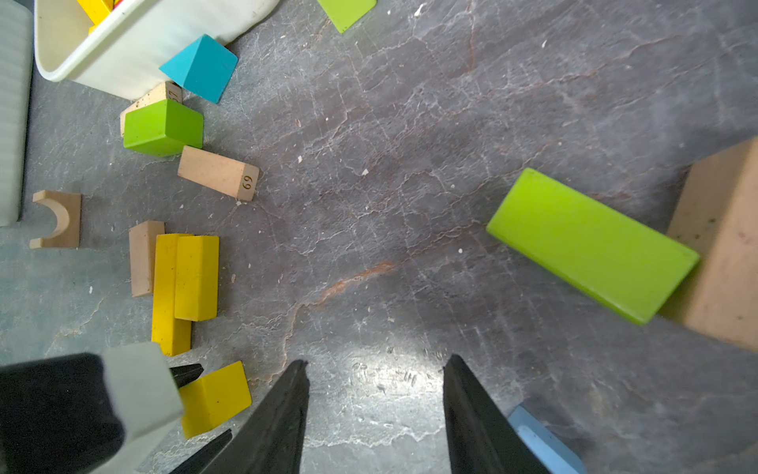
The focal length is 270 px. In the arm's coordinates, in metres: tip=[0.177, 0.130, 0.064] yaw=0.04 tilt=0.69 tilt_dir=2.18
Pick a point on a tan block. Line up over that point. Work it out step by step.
Tan block: pixel (217, 172)
Where the gripper would land: (416, 338)
Offset right in the picture ≈ -0.148 m
Offset up in the picture ≈ 0.100 m
Picture right, in the arm's axes = (cos(yaw), sin(yaw)) = (cos(0.04), sin(0.04)) = (0.999, 0.040)
Picture up, in the arm's axes = (-sin(yaw), cos(yaw)) = (-0.040, 0.999)
Move = offset right · picture right + offset up · picture up = -0.148 · (0.999, 0.040) + 0.100 · (-0.040, 0.999) = (-0.152, 0.094) m
New position = tip + move = (0.177, 0.130) + (-0.152, 0.094) = (0.025, 0.224) m
Length of the move = √((-0.152)² + 0.094²) = 0.179 m
Lined up already (within 0.02 m)? 0.179 ≥ 0.02, so no
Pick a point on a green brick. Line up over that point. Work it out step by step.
Green brick: pixel (620, 260)
Where the gripper would land: (416, 338)
Offset right in the picture ≈ 0.081 m
Offset up in the picture ≈ 0.041 m
Picture right, in the arm's axes = (cos(yaw), sin(yaw)) = (cos(0.04), sin(0.04)) = (0.999, 0.040)
Picture up, in the arm's axes = (-sin(yaw), cos(yaw)) = (-0.040, 0.999)
Move = offset right · picture right + offset up · picture up = 0.081 · (0.999, 0.040) + 0.041 · (-0.040, 0.999) = (0.079, 0.044) m
New position = tip + move = (0.177, 0.130) + (0.079, 0.044) = (0.256, 0.174) m
Length of the move = √(0.079² + 0.044²) = 0.090 m
Lined up already (within 0.02 m)? 0.090 ≥ 0.02, so no
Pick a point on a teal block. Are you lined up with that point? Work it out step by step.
Teal block: pixel (201, 68)
Where the gripper would land: (416, 338)
Offset right in the picture ≈ -0.159 m
Offset up in the picture ≈ 0.175 m
Picture right, in the arm's axes = (cos(yaw), sin(yaw)) = (cos(0.04), sin(0.04)) = (0.999, 0.040)
Picture up, in the arm's axes = (-sin(yaw), cos(yaw)) = (-0.040, 0.999)
Move = offset right · picture right + offset up · picture up = -0.159 · (0.999, 0.040) + 0.175 · (-0.040, 0.999) = (-0.166, 0.168) m
New position = tip + move = (0.177, 0.130) + (-0.166, 0.168) = (0.011, 0.298) m
Length of the move = √((-0.166)² + 0.168²) = 0.236 m
Lined up (within 0.02 m)? 0.236 ≥ 0.02, so no
